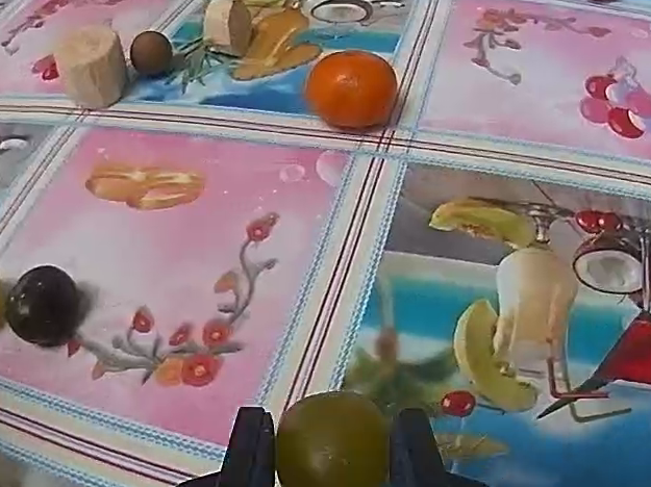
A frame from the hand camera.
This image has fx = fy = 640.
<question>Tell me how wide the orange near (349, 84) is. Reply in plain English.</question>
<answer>Width-wise, the orange near (349, 84) comes in at 3.6 cm.</answer>
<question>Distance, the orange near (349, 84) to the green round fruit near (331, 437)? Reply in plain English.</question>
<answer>The green round fruit near (331, 437) lies at a distance from the orange near (349, 84) of about 15.6 cm.</answer>
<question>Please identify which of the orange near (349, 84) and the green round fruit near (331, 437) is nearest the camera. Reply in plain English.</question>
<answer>Between the orange near (349, 84) and the green round fruit near (331, 437), the lens is nearest to the green round fruit.</answer>
